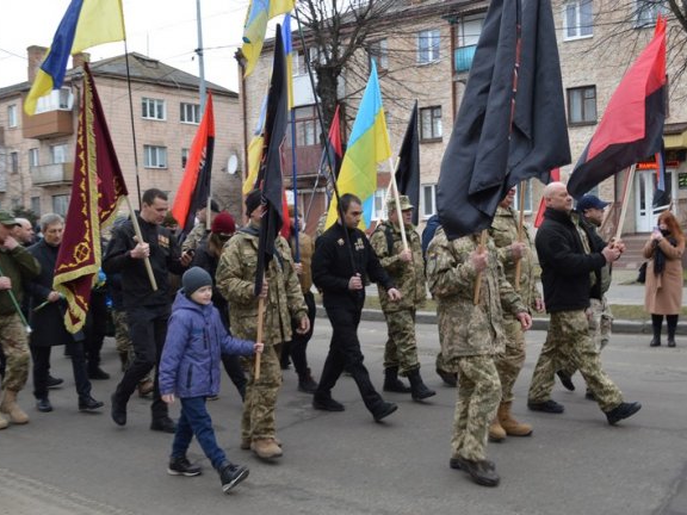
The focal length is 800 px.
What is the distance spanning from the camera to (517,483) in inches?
198

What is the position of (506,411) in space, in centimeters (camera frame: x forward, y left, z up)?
(613, -126, -119)

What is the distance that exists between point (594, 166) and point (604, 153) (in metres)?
0.13

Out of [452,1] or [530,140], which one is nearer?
[530,140]

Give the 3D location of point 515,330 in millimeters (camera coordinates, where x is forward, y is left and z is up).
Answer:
(6207, -1347, -573)

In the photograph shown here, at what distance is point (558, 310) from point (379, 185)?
25.3 meters

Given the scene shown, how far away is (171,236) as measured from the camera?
24.0 feet

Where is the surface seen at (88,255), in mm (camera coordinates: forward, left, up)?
(6637, 2118, 15)

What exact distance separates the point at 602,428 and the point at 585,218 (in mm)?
2117

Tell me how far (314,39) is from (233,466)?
58.6 ft

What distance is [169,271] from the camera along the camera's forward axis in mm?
7405

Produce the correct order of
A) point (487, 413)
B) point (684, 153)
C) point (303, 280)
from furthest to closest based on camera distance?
point (684, 153)
point (303, 280)
point (487, 413)

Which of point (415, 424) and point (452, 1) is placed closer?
point (415, 424)

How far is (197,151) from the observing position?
31.6 ft

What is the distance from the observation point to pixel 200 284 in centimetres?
530

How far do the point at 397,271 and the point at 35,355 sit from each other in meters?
3.60

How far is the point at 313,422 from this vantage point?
6.90m

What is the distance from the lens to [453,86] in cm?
3190

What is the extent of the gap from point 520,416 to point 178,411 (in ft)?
10.4

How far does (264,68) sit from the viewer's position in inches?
1494

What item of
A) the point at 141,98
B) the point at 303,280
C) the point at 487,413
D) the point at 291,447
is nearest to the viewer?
the point at 487,413

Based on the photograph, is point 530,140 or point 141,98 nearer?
point 530,140

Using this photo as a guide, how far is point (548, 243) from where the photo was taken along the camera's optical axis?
6.39 meters
